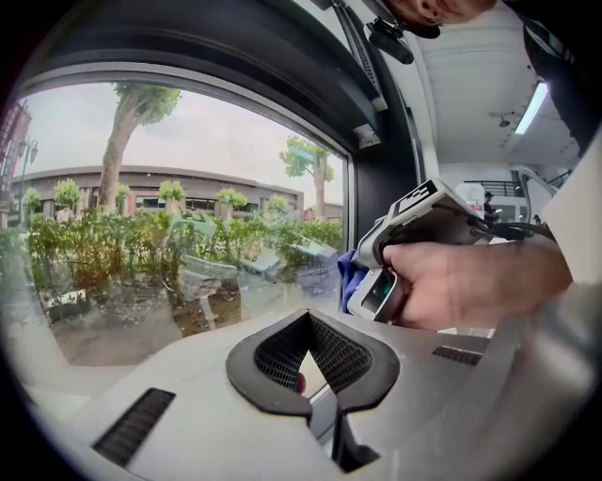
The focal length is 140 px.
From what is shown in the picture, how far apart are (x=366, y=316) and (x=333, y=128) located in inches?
10.50

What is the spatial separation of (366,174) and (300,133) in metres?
0.151

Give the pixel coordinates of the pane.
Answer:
(187, 245)

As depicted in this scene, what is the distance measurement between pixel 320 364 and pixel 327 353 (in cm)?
2.0

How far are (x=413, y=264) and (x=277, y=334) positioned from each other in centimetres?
12.0

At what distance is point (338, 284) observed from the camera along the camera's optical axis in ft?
0.981

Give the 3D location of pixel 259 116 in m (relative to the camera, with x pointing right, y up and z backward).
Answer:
(-0.068, 0.174, -0.161)

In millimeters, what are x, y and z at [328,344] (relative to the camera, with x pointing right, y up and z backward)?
(14, -68, -78)

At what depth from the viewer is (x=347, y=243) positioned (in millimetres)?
297

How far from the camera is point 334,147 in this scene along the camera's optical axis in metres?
0.248

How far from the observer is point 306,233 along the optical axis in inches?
9.25

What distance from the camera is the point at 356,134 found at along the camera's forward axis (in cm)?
23.7

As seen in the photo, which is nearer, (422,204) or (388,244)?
(422,204)

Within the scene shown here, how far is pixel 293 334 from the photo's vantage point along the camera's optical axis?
3.29 inches

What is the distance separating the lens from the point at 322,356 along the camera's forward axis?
3.29 inches

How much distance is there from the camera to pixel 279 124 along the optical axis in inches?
7.20

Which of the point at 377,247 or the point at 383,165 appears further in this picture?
the point at 383,165

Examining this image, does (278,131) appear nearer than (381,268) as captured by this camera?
No
